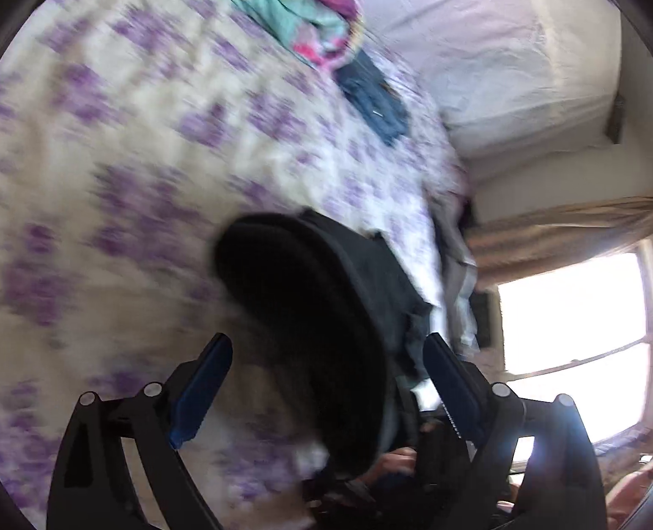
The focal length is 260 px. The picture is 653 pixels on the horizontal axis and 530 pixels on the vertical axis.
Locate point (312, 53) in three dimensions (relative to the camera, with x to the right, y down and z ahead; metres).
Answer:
(-0.019, -0.286, 0.266)

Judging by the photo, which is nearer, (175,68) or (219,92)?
(175,68)

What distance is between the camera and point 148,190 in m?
0.12

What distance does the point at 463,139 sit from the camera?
0.86 meters

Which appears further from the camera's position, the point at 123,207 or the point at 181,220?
the point at 181,220

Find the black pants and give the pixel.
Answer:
(312, 323)

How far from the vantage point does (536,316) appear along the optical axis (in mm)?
1003

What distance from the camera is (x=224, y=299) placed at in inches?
5.87

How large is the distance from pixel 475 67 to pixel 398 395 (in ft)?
2.99

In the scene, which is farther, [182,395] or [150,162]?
[150,162]

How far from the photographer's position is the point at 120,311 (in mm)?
94

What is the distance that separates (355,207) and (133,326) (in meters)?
0.30

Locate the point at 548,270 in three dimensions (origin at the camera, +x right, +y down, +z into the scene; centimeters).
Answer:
(98.9, 2.0, 84.9)

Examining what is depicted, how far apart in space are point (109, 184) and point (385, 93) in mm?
516

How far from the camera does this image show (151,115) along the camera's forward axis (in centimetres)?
11.7

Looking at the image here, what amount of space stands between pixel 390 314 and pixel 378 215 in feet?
0.53

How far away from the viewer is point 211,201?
0.15 m

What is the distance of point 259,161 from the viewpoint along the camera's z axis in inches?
7.68

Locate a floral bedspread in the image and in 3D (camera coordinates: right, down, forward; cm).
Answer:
(117, 159), at (-11.3, -5.8, 9.9)

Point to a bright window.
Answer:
(574,340)
